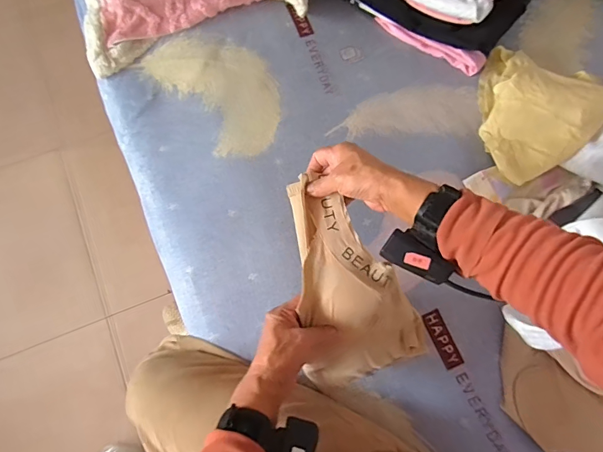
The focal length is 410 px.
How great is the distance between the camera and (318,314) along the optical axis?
50.1 centimetres

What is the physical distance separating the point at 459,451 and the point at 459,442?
0.40 inches

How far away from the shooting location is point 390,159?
2.109ft

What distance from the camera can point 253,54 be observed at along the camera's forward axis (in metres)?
0.667

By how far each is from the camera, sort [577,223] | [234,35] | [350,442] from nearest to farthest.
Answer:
[350,442]
[577,223]
[234,35]

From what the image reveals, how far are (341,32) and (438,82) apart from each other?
0.623 feet

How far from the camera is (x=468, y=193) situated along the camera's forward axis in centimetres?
41.1

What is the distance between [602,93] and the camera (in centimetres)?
62.2

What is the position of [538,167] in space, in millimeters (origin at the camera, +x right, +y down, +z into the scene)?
(351, -89, 621)

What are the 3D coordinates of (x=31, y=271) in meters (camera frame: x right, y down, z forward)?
(-0.933, 0.155, 1.370)

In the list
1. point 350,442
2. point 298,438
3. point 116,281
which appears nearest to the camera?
point 298,438

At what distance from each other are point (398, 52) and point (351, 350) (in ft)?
1.658

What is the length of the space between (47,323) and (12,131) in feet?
2.285

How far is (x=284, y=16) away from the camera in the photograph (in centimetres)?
69.1

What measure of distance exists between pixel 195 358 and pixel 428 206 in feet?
1.211

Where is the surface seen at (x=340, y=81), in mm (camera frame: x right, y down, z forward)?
(65, -245, 677)

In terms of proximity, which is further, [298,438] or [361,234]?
[361,234]

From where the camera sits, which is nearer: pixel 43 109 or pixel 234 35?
pixel 234 35

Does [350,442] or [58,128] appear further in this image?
[58,128]

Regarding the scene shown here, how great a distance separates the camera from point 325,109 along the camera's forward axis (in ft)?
2.147

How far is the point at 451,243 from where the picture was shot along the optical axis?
0.406 meters

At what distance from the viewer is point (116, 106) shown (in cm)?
65.9

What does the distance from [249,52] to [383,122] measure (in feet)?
0.830
